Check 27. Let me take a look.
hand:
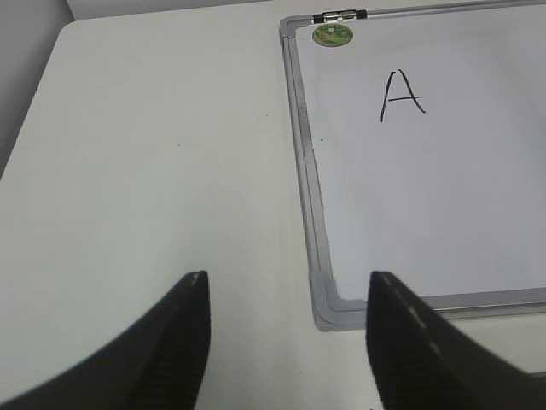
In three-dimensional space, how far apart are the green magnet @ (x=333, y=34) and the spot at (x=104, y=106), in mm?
It comes to 322 mm.
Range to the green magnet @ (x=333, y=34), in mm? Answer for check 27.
The green magnet @ (x=333, y=34) sits about 589 mm away.
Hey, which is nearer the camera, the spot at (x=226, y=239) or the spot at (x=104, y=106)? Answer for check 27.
The spot at (x=226, y=239) is nearer the lens.
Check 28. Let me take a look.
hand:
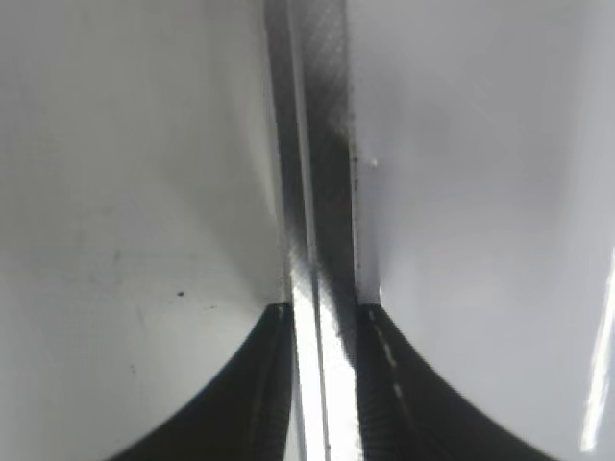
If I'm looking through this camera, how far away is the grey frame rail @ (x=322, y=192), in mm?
That's 102 mm.
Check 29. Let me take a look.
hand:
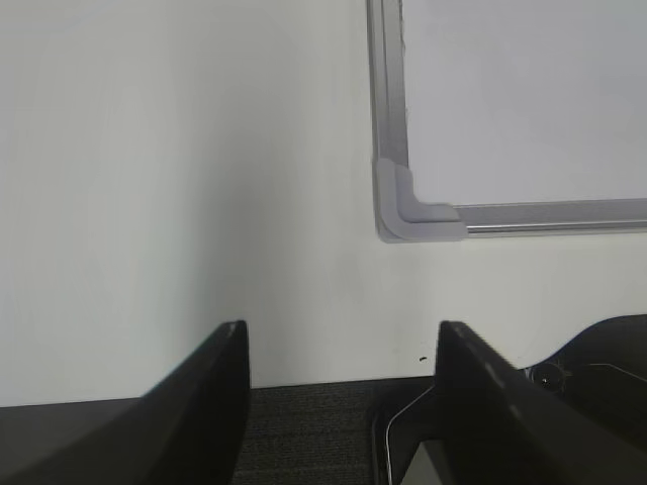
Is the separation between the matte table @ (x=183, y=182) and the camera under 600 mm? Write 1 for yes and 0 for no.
1
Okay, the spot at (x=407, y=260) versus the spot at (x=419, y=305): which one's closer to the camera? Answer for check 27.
The spot at (x=419, y=305) is the nearer one.
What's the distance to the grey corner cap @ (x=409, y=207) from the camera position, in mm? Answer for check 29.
Its depth is about 287 mm.
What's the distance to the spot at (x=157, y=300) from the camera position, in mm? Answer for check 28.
Its depth is about 120 mm.
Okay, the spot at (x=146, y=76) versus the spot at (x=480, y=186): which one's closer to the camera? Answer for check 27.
Looks like the spot at (x=480, y=186).
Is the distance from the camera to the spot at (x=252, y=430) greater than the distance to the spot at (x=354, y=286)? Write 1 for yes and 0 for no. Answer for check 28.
0
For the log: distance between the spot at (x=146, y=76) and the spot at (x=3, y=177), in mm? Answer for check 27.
It's about 211 mm.
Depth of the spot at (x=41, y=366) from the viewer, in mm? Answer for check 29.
Estimated at 287 mm.
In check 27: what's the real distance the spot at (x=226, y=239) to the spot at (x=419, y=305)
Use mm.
Roughly 311 mm in a straight line.
